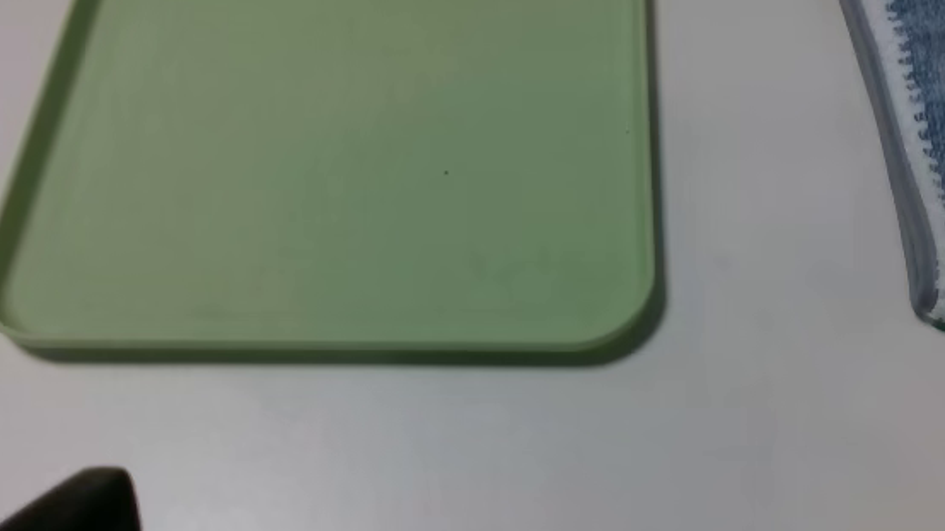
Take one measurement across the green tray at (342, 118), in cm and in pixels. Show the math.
Physical size: about 25.7 cm
Edge pixels: (38, 108), (647, 108)
Apparent size = 647 - 38 = 609 px
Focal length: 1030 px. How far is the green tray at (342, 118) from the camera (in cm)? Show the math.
Depth = focal length * physical size / apparent size = 1030 * 25.7 / 609 = 43.5 cm
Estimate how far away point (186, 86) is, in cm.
45.2
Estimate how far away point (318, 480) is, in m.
0.359
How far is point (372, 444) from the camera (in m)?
0.365
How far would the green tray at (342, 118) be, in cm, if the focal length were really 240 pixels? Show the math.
Depth = focal length * physical size / apparent size = 240 * 25.7 / 609 = 10.1 cm
